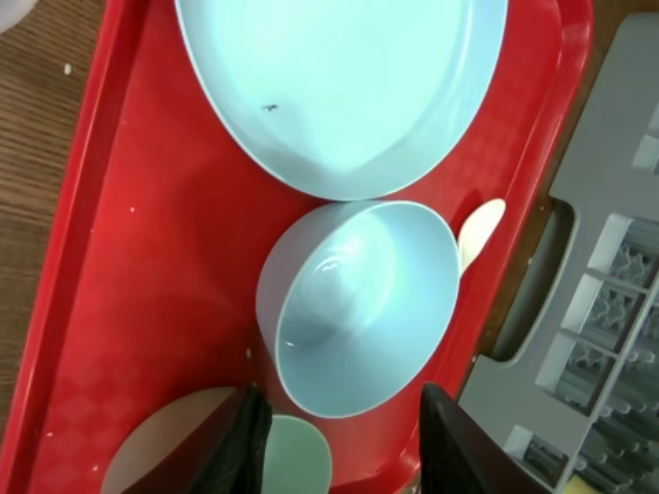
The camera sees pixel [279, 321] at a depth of 19.0 cm.
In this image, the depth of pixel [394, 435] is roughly 35.4 cm.
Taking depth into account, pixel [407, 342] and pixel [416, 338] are 0.6 cm apart.
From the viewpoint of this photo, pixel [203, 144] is 19.7 cm away.
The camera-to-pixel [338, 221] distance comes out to 20.4 cm.
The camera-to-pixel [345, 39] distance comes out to 21.7 cm.
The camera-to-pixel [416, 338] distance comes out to 26.0 cm.
